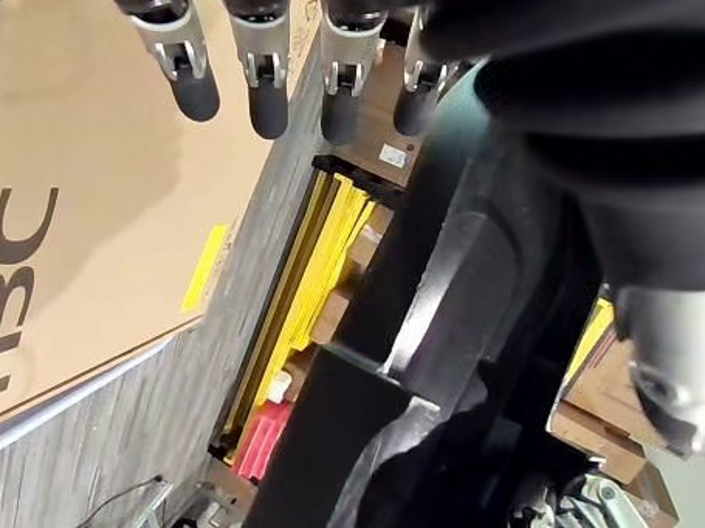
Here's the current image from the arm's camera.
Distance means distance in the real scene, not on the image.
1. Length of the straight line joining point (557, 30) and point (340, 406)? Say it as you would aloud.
thirteen centimetres
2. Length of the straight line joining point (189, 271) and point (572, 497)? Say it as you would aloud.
thirty-eight centimetres
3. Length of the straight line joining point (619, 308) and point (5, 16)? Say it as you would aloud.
twenty-seven centimetres
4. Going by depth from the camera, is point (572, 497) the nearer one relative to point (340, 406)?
no
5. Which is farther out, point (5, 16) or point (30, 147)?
point (30, 147)
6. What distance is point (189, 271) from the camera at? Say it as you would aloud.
forty-eight centimetres
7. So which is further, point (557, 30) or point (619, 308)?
point (619, 308)
